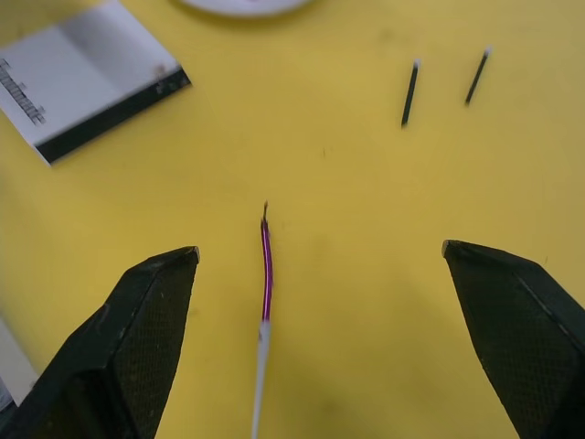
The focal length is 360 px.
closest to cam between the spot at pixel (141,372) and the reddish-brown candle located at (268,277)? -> spot at pixel (141,372)
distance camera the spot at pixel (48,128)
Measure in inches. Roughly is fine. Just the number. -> 7
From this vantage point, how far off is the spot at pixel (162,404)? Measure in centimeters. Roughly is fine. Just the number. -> 7
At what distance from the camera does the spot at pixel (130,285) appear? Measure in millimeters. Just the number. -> 73
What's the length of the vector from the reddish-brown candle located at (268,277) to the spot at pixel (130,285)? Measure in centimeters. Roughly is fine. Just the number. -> 9
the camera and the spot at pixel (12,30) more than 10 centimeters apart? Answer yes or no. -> yes
